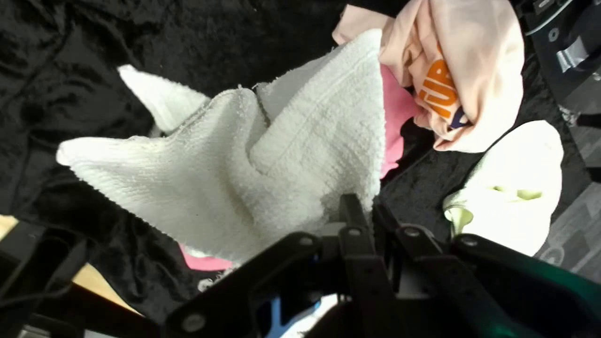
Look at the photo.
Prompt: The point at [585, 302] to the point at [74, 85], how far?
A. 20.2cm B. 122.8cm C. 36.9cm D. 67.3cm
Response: C. 36.9cm

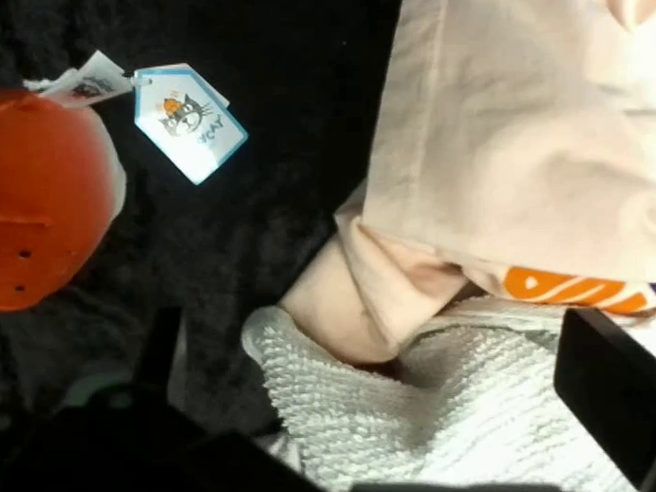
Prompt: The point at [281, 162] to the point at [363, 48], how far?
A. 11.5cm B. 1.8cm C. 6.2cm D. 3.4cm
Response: C. 6.2cm

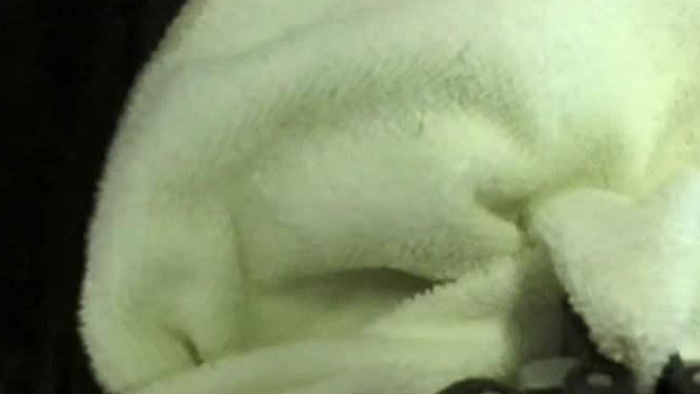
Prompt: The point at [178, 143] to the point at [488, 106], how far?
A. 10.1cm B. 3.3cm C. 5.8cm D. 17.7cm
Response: C. 5.8cm

